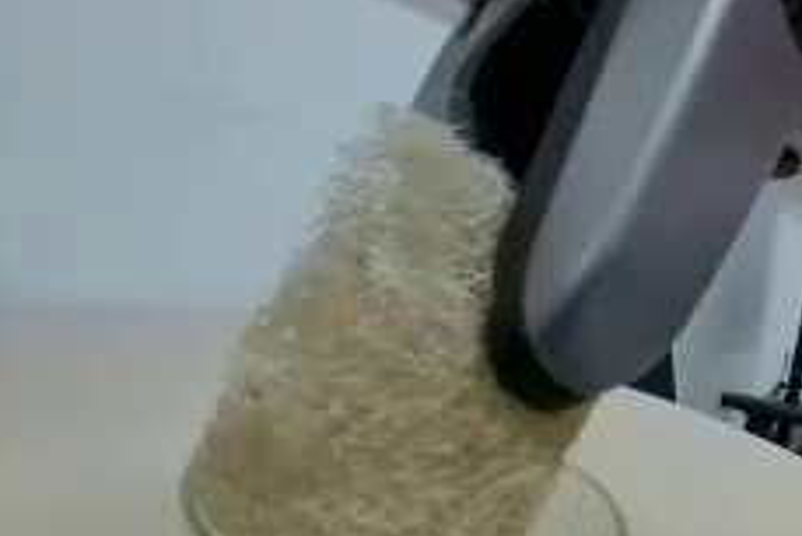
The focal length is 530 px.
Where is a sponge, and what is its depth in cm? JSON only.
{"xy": [369, 467], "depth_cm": 8.5}
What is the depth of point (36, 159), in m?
0.562
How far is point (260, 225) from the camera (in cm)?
75.4
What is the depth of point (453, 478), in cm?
8.6
